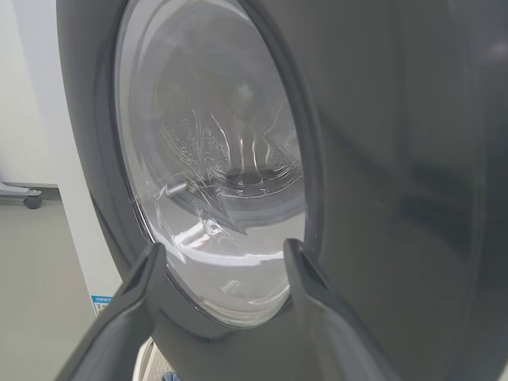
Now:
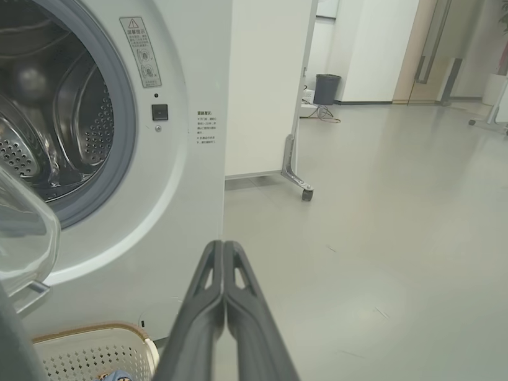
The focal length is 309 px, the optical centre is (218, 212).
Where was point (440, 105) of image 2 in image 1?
out of view
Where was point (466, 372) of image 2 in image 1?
out of view
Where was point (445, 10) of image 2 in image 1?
out of view
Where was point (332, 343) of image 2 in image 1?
out of view
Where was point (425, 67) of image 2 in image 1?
out of view
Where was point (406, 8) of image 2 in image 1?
out of view
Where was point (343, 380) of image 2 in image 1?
out of view
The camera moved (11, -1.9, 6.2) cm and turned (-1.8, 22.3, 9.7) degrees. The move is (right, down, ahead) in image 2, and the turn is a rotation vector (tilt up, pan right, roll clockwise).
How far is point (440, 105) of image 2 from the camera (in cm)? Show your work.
Same point in image 1: out of view, so can't triangulate
Depth by eye ≈ 342.6 cm
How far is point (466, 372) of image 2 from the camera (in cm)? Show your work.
Same point in image 1: out of view, so can't triangulate
Depth by eye ≈ 61.6 cm
